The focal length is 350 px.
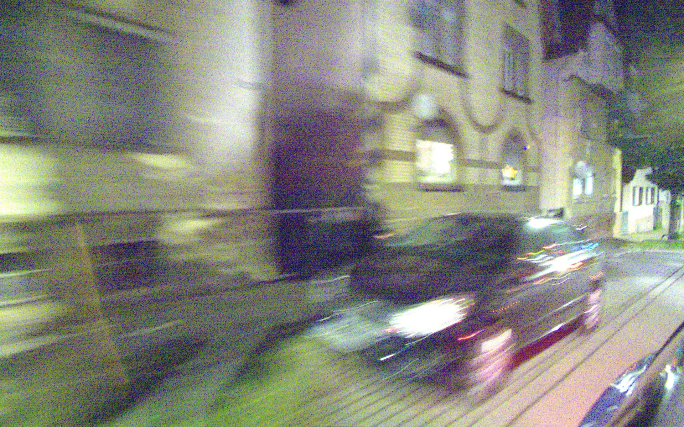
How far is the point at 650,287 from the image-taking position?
277 inches

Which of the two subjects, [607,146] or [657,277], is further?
[607,146]

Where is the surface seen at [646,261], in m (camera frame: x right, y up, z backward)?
(9.24, -1.50, -10.58)

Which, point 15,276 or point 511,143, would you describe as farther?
point 511,143

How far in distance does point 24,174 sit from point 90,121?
958 mm

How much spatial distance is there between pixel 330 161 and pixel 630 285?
273 inches

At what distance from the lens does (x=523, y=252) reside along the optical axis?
3821 millimetres

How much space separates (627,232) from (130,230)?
27928mm

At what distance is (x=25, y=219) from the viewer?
393cm

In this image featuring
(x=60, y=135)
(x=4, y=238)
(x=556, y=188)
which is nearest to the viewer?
(x=4, y=238)

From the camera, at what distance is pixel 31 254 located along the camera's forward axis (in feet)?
13.5

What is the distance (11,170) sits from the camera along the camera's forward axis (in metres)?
3.89

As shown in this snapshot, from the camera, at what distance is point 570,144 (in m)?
15.4

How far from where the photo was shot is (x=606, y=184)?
63.5ft

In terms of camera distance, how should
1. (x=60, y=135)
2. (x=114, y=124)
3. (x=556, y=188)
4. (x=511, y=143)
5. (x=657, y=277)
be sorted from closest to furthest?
1. (x=60, y=135)
2. (x=114, y=124)
3. (x=657, y=277)
4. (x=511, y=143)
5. (x=556, y=188)

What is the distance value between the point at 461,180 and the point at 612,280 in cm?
400

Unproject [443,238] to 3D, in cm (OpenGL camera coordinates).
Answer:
(141, -38, -472)

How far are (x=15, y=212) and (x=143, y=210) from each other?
1.26 metres

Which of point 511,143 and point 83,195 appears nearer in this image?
point 83,195

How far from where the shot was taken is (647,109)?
1519cm

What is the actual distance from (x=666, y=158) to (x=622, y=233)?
9.39 meters

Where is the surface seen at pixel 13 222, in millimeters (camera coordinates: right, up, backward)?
(-3534, -134, -3851)

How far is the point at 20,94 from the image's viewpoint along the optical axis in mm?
4061
